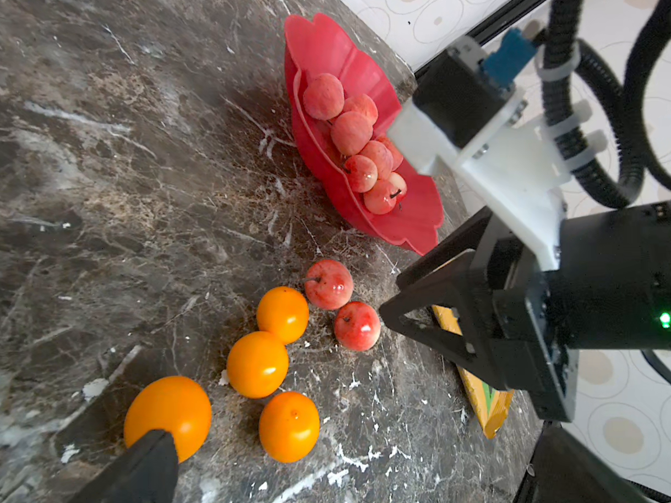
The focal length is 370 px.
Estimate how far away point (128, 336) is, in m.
0.174
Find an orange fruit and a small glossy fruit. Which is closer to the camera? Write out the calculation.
Orange fruit: pixel (169, 407), depth ~ 15.1 cm
Small glossy fruit: pixel (257, 359), depth ~ 19.5 cm
Compare the depths: 15.1 < 19.5
Closer: orange fruit
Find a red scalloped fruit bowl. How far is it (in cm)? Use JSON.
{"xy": [320, 49], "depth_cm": 38.1}
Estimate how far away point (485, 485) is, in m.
0.389
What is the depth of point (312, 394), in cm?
25.0
